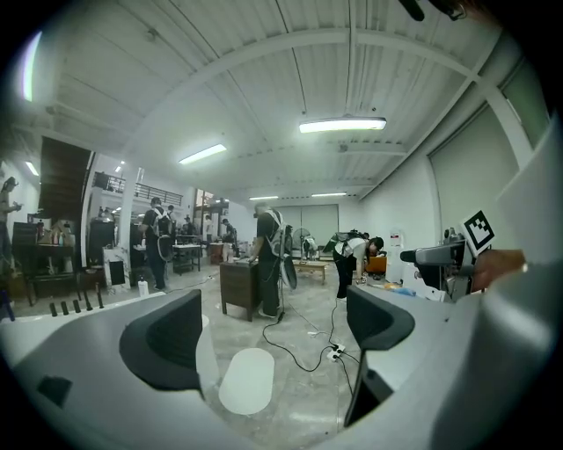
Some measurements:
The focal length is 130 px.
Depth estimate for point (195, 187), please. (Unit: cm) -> Around 358.0 centimetres.
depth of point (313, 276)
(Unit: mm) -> I'd estimate 3371 millimetres.
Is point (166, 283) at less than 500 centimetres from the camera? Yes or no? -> Yes.
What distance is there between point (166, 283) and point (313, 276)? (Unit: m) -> The distance is about 3.546 metres.
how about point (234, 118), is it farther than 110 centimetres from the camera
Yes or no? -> Yes.
